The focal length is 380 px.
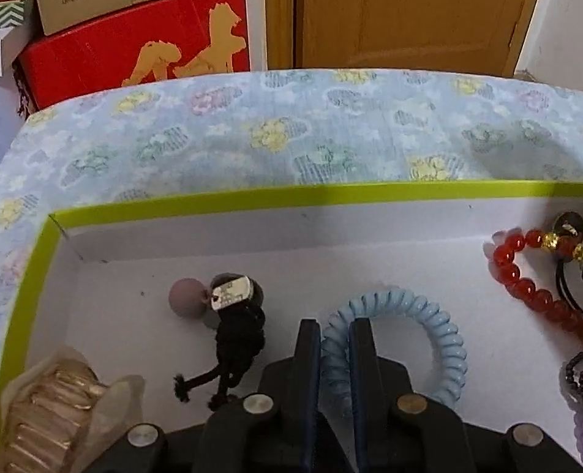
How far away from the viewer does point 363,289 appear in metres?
0.14

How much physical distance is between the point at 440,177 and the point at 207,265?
0.13m

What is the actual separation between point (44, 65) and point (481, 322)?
654mm

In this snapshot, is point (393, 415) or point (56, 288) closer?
point (393, 415)

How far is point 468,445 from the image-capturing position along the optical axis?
0.06 meters

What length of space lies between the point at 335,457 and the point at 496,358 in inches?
2.92

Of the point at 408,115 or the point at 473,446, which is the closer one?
the point at 473,446

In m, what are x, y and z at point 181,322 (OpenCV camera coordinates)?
(-0.043, 0.033, 0.140)

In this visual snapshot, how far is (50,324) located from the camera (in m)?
0.13

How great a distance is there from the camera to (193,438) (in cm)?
7.4

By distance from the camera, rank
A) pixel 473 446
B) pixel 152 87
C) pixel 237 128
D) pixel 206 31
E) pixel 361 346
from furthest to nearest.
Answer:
pixel 206 31 → pixel 152 87 → pixel 237 128 → pixel 361 346 → pixel 473 446

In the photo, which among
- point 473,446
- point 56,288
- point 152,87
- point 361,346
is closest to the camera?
point 473,446

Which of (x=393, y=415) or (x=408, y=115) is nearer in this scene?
(x=393, y=415)

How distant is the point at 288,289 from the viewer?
14.7 centimetres

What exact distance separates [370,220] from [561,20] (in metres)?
1.35

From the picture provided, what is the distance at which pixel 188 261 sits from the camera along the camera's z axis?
15.6cm

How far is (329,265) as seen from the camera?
0.15 meters

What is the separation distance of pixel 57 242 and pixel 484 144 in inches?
9.32

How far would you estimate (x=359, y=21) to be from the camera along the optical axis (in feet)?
2.57

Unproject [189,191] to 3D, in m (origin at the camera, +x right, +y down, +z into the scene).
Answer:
(-0.052, -0.023, 0.186)

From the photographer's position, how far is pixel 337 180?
0.19m

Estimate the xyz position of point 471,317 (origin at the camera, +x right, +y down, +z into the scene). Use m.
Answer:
(0.071, 0.033, 0.136)

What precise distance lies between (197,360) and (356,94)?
194 mm
